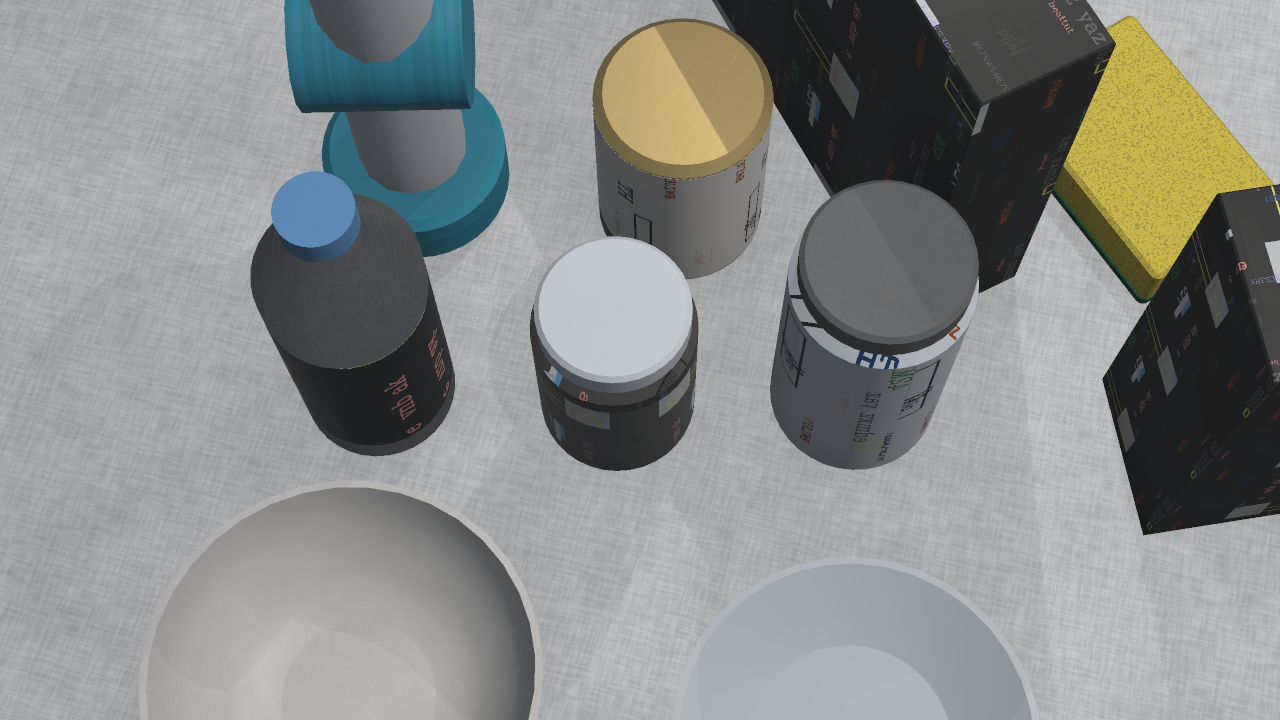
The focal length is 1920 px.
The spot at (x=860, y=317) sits seventy centimetres from the camera.
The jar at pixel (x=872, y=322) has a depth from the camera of seventy centimetres.
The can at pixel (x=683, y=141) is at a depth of seventy-seven centimetres.
